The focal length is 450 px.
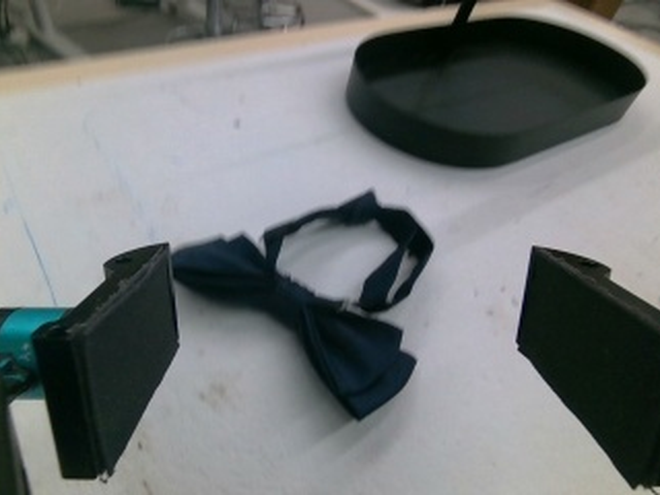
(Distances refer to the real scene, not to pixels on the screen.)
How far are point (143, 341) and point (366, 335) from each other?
12.7 centimetres

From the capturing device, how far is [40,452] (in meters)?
0.155

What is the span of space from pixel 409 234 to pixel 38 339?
20.7 cm

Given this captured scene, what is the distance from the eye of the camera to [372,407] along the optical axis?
173 millimetres

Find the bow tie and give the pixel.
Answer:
[320,310]

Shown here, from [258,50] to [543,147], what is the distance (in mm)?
253

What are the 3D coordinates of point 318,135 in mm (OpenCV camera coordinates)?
(-9, -80, 320)

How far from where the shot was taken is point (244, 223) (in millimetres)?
250

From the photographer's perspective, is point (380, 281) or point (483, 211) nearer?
point (380, 281)

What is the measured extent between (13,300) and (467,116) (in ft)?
1.108

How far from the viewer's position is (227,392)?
0.183 m

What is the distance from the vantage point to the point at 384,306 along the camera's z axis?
214 mm

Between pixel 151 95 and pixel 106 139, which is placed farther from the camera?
pixel 151 95

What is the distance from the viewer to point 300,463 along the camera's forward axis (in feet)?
0.558

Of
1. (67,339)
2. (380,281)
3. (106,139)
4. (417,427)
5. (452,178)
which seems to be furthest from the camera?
(452,178)

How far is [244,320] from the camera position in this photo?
0.208 meters

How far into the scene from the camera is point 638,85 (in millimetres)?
413

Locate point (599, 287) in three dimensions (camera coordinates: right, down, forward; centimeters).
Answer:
(4.7, 0.7, 8.1)
